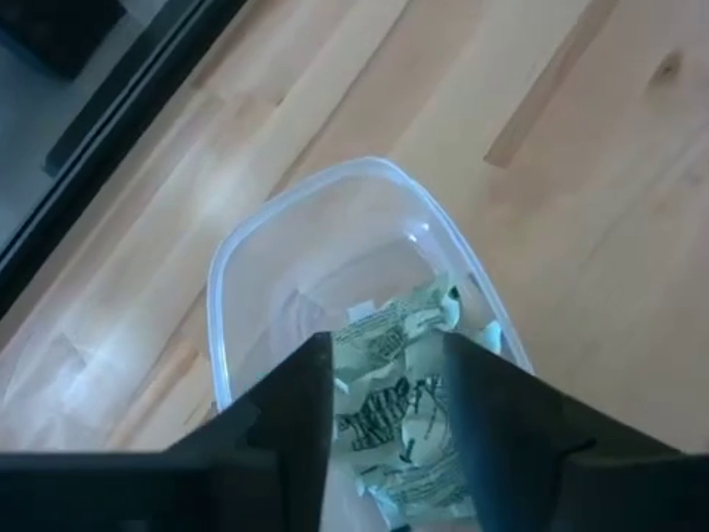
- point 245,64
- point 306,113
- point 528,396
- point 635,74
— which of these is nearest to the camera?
point 528,396

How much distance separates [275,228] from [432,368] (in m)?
0.128

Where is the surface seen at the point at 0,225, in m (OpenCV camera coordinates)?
(-1.462, -0.168, 1.929)

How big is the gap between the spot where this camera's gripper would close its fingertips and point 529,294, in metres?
0.095

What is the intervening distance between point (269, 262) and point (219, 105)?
12.6 centimetres

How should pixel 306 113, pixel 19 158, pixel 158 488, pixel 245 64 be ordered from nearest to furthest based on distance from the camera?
1. pixel 158 488
2. pixel 306 113
3. pixel 245 64
4. pixel 19 158

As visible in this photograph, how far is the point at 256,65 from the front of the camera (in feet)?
0.993

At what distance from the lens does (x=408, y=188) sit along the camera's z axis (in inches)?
8.72

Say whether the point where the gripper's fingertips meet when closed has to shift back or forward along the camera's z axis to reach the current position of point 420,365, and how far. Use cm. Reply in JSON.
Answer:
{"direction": "forward", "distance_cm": 3.9}

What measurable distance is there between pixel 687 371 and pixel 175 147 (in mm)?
290

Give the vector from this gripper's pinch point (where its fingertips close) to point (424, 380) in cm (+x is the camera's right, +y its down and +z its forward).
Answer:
(1.3, 1.5, 3.7)

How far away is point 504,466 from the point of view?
75 mm

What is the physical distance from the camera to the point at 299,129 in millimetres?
266

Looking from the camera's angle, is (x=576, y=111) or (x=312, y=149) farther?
(x=312, y=149)

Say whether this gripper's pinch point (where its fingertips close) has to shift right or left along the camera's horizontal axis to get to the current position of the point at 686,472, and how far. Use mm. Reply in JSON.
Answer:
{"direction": "right", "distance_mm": 20}

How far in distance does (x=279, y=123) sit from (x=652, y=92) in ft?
0.597

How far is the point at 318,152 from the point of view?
0.254 m

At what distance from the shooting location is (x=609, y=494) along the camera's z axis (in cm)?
5.0

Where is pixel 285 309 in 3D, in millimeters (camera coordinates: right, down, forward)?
(-32, 20, 224)

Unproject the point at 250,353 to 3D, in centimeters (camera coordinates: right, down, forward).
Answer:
(-4.9, 4.1, 22.2)

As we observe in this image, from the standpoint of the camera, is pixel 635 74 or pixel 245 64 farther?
pixel 245 64

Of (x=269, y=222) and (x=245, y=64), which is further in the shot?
(x=245, y=64)

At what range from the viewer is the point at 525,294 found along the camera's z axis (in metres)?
0.184

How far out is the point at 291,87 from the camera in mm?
282

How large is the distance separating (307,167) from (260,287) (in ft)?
0.224

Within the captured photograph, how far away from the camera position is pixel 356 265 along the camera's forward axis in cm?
21.8

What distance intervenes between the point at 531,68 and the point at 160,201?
21.8 cm
